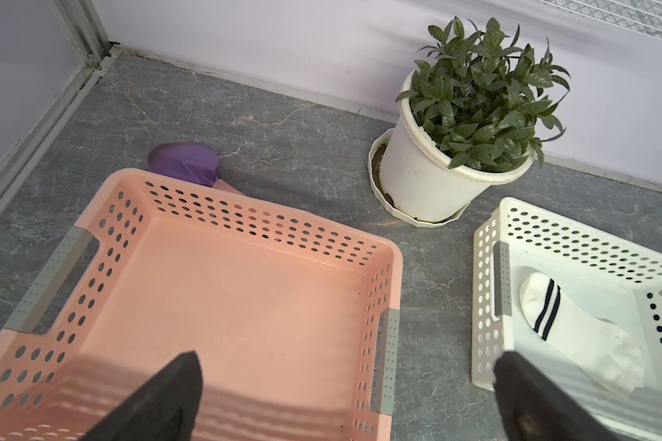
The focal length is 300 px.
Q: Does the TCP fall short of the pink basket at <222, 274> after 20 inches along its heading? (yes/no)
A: no
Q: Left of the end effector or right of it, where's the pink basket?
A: I'm going with left.
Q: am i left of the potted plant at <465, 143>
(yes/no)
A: yes
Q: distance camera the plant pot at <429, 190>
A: That's 14.4 inches.
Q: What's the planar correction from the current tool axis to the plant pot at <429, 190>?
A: You'd move 4.2 inches right and 2.7 inches down.
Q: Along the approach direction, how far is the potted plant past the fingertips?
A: The potted plant is 9.4 inches ahead.
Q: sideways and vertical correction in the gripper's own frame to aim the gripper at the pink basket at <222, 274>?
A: Shift 5.3 inches left and 5.5 inches down.
